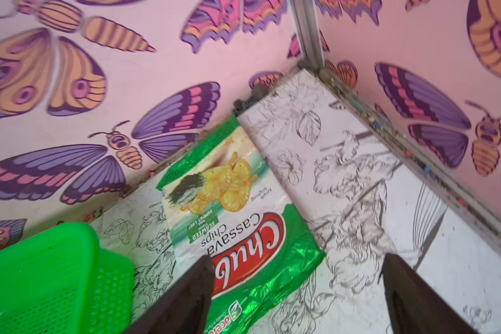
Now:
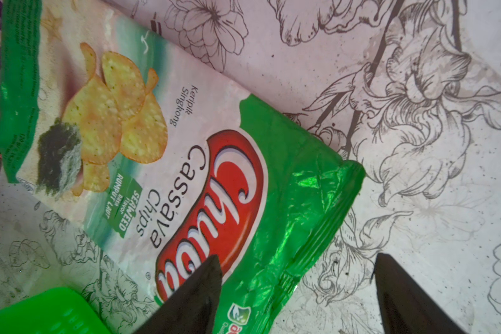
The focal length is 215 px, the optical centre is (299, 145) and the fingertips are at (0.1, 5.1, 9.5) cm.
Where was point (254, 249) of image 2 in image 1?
[261, 273]
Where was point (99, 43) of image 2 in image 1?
[242, 155]
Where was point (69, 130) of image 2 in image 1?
[201, 179]
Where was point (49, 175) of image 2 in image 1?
[176, 194]
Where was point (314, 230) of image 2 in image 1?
[293, 278]
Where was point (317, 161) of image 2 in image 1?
[308, 243]
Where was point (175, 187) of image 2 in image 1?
[236, 228]
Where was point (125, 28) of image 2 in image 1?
[256, 155]
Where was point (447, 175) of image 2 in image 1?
[364, 283]
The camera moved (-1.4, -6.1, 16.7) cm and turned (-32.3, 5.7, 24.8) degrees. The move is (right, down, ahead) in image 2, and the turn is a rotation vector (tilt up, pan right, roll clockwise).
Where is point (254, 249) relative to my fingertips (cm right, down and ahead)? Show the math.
Match in image 1: (261, 273)
Lens distortion: small
Without the rotation = (261, 273) rotated by (32.3, -5.7, -24.8) degrees = (272, 151)
Disparity in y = 151 - 249 = -98 px
Pixels from centre = 151 - 145 = 6 px
Depth = (focal length · move down - pixels from centre · move ahead) / disparity = (215 · (-6.1) - 6 · 16.7) / (-98) = (-1311.5 - 100.2) / (-98) = -1411.7 / (-98) = 14.4 cm
Right of the camera ≈ -3.0 cm
Down from the camera ≈ 6.5 cm
From the fingertips = (right, down, depth) - fingertips = (-3.0, 6.5, 14.4) - (0.1, 5.1, 9.5) = (-3.1, 1.4, 4.9) cm
Between the fingers? no
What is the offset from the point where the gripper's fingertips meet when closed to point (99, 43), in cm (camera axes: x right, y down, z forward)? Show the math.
Match in image 1: (242, 155)
Lens distortion: small
Without the rotation = (242, 155) rotated by (32.3, -5.7, -24.8) degrees = (193, 59)
Disparity in x = 193 - 99 = 94 px
Pixels from centre = 193 - 299 = -106 px
Depth = (focal length · move right - pixels from centre · move ahead) / disparity = (215 · (-1.4) - (-106) · 16.7) / 94 = (-301 - (-1770.2)) / 94 = 1469.2 / 94 = 15.6 cm
Right of the camera ≈ -14.5 cm
Down from the camera ≈ -6.9 cm
From the fingertips = (right, down, depth) - fingertips = (-14.5, -6.9, 15.6) - (0.1, 5.1, 9.5) = (-14.6, -12.0, 6.1) cm
Between the fingers? no
